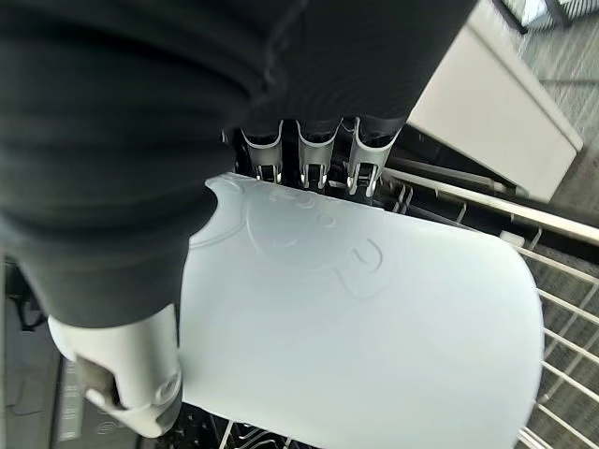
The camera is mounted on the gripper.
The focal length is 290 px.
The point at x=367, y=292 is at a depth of 10 centimetres.
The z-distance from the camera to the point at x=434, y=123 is 28 centimetres.
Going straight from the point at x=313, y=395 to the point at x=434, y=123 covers 28 centimetres.
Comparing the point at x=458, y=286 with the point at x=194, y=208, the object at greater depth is the point at x=458, y=286.
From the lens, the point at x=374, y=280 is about 10 centimetres away.
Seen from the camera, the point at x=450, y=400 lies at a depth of 10 centimetres.
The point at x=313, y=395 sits 10 centimetres from the camera.
